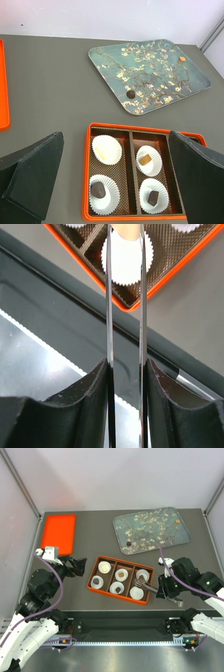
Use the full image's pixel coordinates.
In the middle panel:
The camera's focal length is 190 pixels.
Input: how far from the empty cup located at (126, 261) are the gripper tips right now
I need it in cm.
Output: 15.5 centimetres
